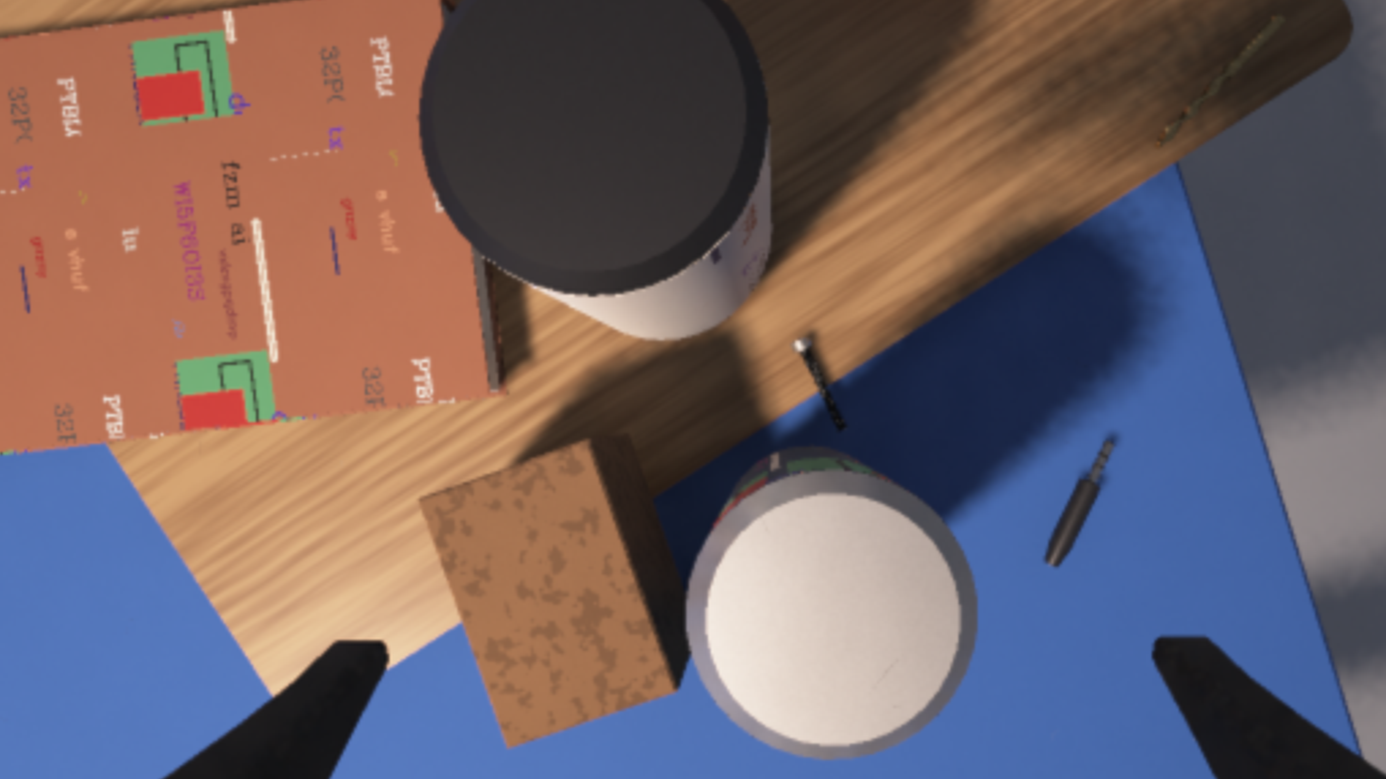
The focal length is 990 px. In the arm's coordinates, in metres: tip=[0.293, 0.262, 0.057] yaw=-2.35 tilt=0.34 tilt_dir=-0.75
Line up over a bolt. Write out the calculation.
Bolt: pixel (818, 379)
Spot straight below the gripper: (770, 572)
Offset right in the picture ≈ 0.014 m
Offset up in the picture ≈ 0.037 m
Picture right, in the arm's axes = (cos(yaw), sin(yaw)) = (cos(-2.35), sin(-2.35)) = (-0.703, -0.711)
Picture up, in the arm's axes = (-sin(yaw), cos(yaw)) = (0.711, -0.703)
Move = offset right × picture right + offset up × picture up = 0.014 × (-0.703, -0.711) + 0.037 × (0.711, -0.703) = (0.016, -0.036) m
New position = tip + move = (0.293, 0.262) + (0.016, -0.036) = (0.309, 0.226) m
Distance to move = √(0.016² + (-0.036)²) = 0.039 m
Already lined up (within 0.02 m)? 0.039 ≥ 0.02, so no
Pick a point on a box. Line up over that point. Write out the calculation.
Box: pixel (565, 586)
Spot straight below the gripper: (770, 572)
Offset right in the picture ≈ -0.051 m
Offset up in the picture ≈ -0.014 m
Picture right, in the arm's axes = (cos(yaw), sin(yaw)) = (cos(-2.35), sin(-2.35)) = (-0.703, -0.711)
Picture up, in the arm's axes = (-sin(yaw), cos(yaw)) = (0.711, -0.703)
Move = offset right × picture right + offset up × picture up = -0.051 × (-0.703, -0.711) + (-0.014) × (0.711, -0.703) = (0.026, 0.046) m
New position = tip + move = (0.293, 0.262) + (0.026, 0.046) = (0.319, 0.308) m
Distance to move = √(0.026² + 0.046²) = 0.053 m
Already lined up (within 0.02 m)? 0.053 ≥ 0.02, so no
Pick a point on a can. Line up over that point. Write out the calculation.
Can: pixel (829, 608)
Spot straight below the gripper: (770, 572)
Offset right in the picture ≈ 0.010 m
Offset up in the picture ≈ -0.007 m
Picture right, in the arm's axes = (cos(yaw), sin(yaw)) = (cos(-2.35), sin(-2.35)) = (-0.703, -0.711)
Picture up, in the arm's axes = (-sin(yaw), cos(yaw)) = (0.711, -0.703)
Move = offset right × picture right + offset up × picture up = 0.010 × (-0.703, -0.711) + (-0.007) × (0.711, -0.703) = (-0.012, -0.002) m
New position = tip + move = (0.293, 0.262) + (-0.012, -0.002) = (0.281, 0.260) m
Distance to move = √((-0.012)² + (-0.002)²) = 0.012 m
Already lined up (within 0.02 m)? 0.012 < 0.02, so yes
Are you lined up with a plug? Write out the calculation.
Plug: pixel (1076, 510)
Spot straight below the gripper: (770, 572)
Offset right in the picture ≈ 0.092 m
Offset up in the picture ≈ -0.002 m
Picture right, in the arm's axes = (cos(yaw), sin(yaw)) = (cos(-2.35), sin(-2.35)) = (-0.703, -0.711)
Picture up, in the arm's axes = (-sin(yaw), cos(yaw)) = (0.711, -0.703)
Move = offset right × picture right + offset up × picture up = 0.092 × (-0.703, -0.711) + (-0.002) × (0.711, -0.703) = (-0.066, -0.064) m
New position = tip + move = (0.293, 0.262) + (-0.066, -0.064) = (0.227, 0.198) m
Distance to move = √((-0.066)² + (-0.064)²) = 0.092 m
Lined up (within 0.02 m)? 0.092 ≥ 0.02, so no
